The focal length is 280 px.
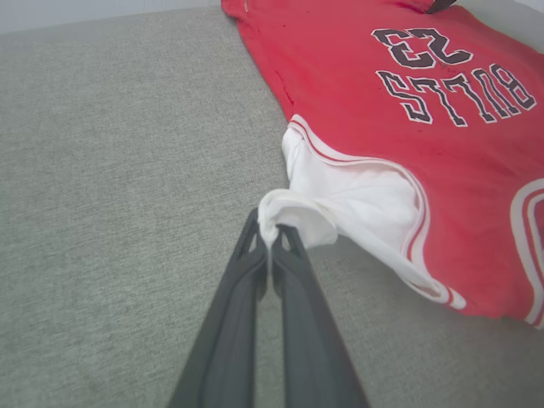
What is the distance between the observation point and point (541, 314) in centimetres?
14.8

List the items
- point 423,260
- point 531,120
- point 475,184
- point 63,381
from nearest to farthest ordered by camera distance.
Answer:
point 63,381, point 423,260, point 475,184, point 531,120

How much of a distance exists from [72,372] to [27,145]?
0.149 m

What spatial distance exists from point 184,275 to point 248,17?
0.283 meters

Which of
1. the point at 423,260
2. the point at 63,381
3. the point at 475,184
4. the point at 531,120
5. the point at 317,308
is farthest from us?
the point at 531,120

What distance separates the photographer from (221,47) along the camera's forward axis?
26.4 centimetres

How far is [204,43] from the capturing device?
266 millimetres

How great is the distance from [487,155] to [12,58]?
1.362 ft

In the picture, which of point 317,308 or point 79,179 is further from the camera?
point 79,179

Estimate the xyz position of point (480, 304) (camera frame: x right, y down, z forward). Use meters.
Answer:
(0.114, 0.055, 0.146)

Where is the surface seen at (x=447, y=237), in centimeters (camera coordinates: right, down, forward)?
(10.8, 2.0, 16.6)

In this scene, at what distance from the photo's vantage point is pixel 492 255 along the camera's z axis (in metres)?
0.160

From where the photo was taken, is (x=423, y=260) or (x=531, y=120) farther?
(x=531, y=120)

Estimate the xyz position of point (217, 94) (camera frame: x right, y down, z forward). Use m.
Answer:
(-0.044, -0.089, 0.223)

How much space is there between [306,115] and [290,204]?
0.135 meters

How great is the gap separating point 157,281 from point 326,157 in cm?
12.8

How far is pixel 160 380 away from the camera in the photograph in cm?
12.9

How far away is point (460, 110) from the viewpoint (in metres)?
0.228

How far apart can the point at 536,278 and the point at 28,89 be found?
15.09 inches

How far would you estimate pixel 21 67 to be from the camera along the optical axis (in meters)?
0.235

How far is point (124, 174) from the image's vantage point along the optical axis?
17.7 centimetres

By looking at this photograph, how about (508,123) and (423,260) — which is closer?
(423,260)

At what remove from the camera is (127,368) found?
0.130 meters
